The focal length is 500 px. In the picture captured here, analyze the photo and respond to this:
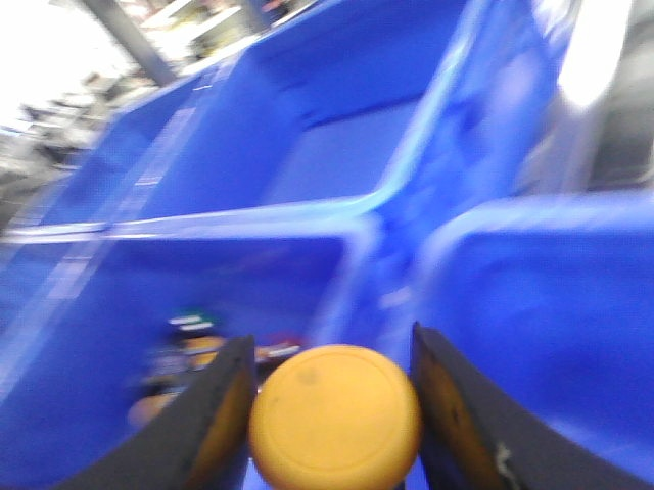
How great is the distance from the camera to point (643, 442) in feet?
0.982

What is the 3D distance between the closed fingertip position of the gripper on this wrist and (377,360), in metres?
0.011

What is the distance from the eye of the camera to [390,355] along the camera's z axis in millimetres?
241

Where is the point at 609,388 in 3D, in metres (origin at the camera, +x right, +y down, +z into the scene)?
(0.183, 0.099, 0.325)

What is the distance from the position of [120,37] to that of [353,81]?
67.6 centimetres

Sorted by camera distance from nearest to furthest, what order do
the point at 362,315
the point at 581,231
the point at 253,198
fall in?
the point at 581,231, the point at 362,315, the point at 253,198

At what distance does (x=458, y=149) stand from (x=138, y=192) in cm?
42.8

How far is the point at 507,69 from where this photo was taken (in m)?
0.404

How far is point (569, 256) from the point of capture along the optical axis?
0.801ft

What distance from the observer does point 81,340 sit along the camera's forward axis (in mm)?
580

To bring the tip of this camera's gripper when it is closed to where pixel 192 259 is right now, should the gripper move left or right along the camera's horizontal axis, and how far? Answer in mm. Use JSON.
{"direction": "left", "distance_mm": 135}

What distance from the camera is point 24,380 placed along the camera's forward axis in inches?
21.13

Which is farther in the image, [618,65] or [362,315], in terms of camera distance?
[618,65]

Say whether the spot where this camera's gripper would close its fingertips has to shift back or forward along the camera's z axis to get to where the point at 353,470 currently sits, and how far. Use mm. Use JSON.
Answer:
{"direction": "back", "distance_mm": 20}

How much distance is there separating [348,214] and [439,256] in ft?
0.272

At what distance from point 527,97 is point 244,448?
42.1 centimetres

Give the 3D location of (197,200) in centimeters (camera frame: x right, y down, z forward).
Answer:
(-16.9, -4.4, 67.7)

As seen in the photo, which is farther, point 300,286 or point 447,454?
point 300,286

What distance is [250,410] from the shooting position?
0.339 ft

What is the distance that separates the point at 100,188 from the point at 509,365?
92.9 centimetres

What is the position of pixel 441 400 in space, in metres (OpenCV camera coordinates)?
(0.021, 0.030, 0.091)

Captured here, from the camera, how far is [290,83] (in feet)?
2.361

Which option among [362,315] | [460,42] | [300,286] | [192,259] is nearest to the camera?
[362,315]

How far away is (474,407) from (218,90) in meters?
0.681

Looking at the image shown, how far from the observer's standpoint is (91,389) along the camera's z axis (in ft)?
1.923

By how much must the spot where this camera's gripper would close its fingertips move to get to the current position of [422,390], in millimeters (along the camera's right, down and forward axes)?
(17, 0, -13)

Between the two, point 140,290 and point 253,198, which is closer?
point 140,290
